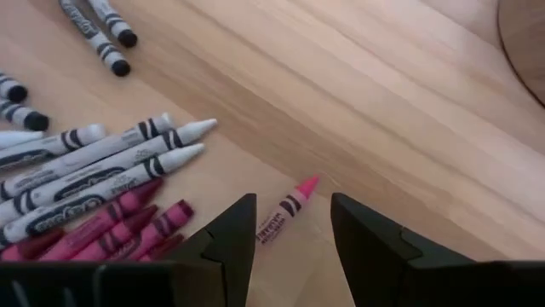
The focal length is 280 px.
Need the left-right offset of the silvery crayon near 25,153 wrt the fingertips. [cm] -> left by 11.2 cm
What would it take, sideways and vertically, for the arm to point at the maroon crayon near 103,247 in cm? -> left by 7.6 cm and down by 1.6 cm
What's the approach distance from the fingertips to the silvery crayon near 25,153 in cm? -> 1.0 cm
